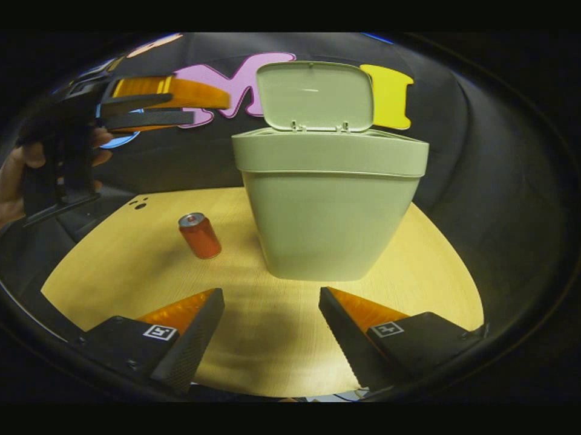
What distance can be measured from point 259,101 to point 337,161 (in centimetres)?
41.1

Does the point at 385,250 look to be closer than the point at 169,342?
No

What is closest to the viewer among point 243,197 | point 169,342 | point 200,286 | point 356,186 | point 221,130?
point 169,342

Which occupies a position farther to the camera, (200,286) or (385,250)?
(385,250)

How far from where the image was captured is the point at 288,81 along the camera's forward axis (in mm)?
259

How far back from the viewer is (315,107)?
0.295 metres

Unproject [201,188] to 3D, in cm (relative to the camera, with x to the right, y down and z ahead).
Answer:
(-37.1, -14.3, 73.1)

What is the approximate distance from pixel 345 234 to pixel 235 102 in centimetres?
47.9

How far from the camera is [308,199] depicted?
0.704 ft

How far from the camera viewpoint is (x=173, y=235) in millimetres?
489

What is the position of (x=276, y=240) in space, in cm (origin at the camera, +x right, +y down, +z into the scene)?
(-2.0, 3.7, 27.5)

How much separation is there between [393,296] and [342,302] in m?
0.250

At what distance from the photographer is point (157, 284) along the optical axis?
0.334 m

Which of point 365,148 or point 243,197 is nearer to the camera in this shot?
point 365,148

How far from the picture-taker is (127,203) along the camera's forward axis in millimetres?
707

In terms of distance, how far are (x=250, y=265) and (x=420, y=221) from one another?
0.499 meters

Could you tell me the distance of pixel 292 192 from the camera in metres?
0.208

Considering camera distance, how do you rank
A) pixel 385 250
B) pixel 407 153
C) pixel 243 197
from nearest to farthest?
pixel 407 153, pixel 385 250, pixel 243 197

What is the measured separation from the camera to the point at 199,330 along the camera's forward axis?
8.2 cm

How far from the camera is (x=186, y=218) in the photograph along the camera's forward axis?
0.368 metres

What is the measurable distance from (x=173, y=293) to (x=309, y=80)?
54.6 centimetres

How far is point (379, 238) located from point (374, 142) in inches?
5.96

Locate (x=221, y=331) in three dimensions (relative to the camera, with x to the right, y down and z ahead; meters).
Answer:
(-0.110, 0.219, 0.253)
